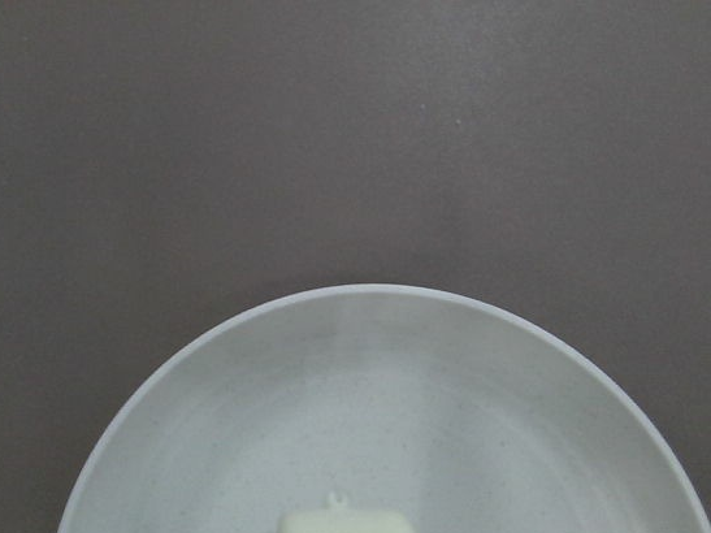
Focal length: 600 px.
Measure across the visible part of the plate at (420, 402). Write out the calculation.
True size ≈ 17.6 cm
Edge pixels: (91, 454), (672, 454)
Apparent size = 672 - 91 = 581 px
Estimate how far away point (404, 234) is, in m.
0.221
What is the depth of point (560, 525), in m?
0.196
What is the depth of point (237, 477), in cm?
20.5
